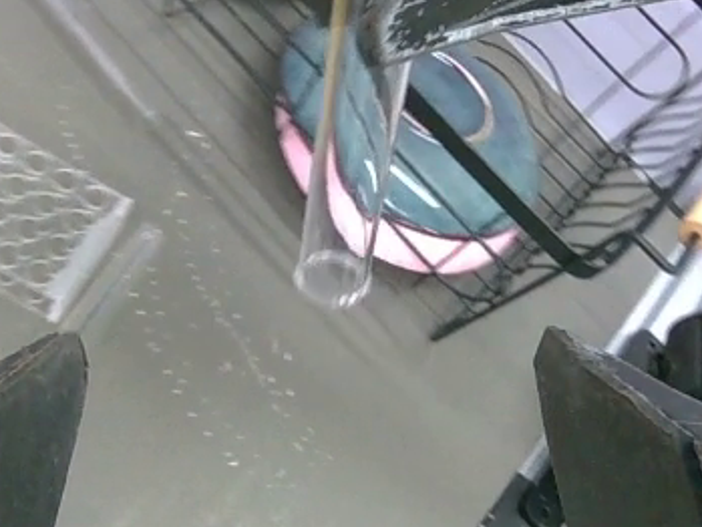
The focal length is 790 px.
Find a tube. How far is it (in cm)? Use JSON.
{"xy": [365, 89], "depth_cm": 17.8}
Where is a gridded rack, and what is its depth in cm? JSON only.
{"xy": [628, 93], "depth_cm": 66.0}
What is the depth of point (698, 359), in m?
0.445
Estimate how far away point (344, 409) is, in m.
0.488
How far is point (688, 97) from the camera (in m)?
0.631
